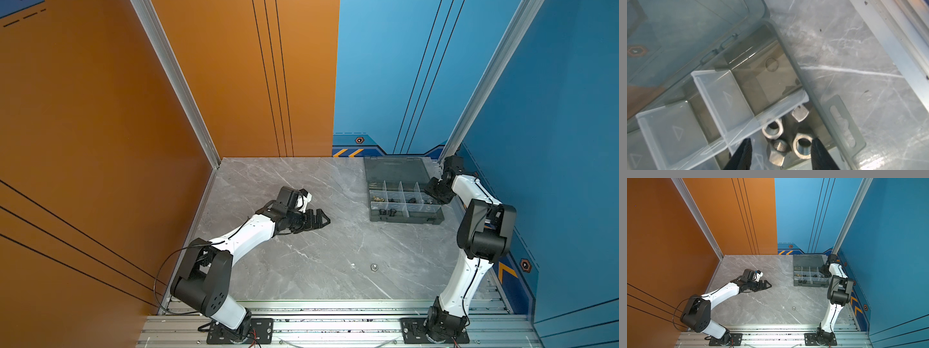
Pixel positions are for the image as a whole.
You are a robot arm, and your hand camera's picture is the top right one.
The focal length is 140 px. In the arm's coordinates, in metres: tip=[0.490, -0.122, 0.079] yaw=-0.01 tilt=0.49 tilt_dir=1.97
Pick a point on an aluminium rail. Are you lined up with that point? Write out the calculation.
Aluminium rail: pixel (899, 52)
Going straight down, the gripper lands at: (793, 115)
Offset right in the picture: about 0.107 m
Offset up in the picture: about 0.066 m
Picture right, in the arm's axes = (cos(yaw), sin(yaw)) = (cos(-0.01), sin(-0.01)) = (1.000, -0.010)
Picture up, in the arm's axes = (-sin(yaw), cos(yaw)) = (0.010, 1.000)
Move = offset right * picture right + offset up * picture up = 0.107 * (1.000, -0.010) + 0.066 * (0.010, 1.000) = (0.108, 0.065) m
New position = tip + move = (0.490, -0.122) + (0.108, 0.065) = (0.598, -0.057) m
Length of the move = sqrt(0.108^2 + 0.065^2) = 0.126 m
Lined up (within 0.02 m)? 0.126 >= 0.02, so no
